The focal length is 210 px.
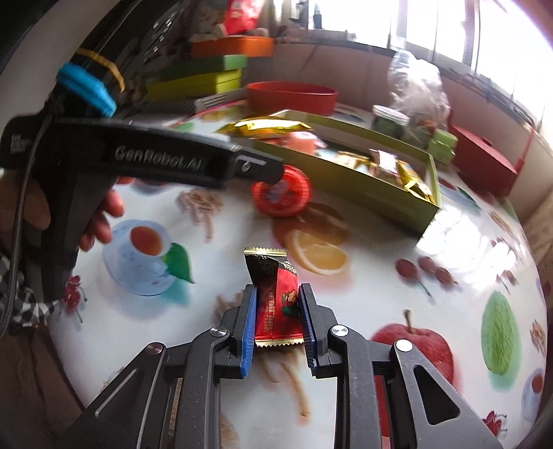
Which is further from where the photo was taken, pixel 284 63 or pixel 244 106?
pixel 284 63

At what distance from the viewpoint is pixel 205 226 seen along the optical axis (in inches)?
7.19

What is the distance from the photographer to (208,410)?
41 mm

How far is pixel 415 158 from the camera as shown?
9.90 inches

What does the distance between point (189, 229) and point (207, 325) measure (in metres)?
0.09

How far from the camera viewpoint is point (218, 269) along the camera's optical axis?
15.4 cm

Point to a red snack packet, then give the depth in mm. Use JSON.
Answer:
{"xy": [273, 271], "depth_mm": 122}

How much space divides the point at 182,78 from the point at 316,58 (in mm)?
437

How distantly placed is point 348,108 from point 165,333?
2.081ft

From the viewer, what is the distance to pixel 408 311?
12.8cm

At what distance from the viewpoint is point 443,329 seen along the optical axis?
0.11 m

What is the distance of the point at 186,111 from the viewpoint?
454 mm

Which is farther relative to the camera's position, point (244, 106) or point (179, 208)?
point (244, 106)

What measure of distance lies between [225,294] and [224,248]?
41mm

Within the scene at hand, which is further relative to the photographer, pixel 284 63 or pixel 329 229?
pixel 284 63

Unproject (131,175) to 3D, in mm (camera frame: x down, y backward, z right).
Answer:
(-23, -65, -54)

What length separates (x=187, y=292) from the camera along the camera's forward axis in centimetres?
13.9

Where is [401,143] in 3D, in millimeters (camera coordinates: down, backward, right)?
(-136, -252, 185)
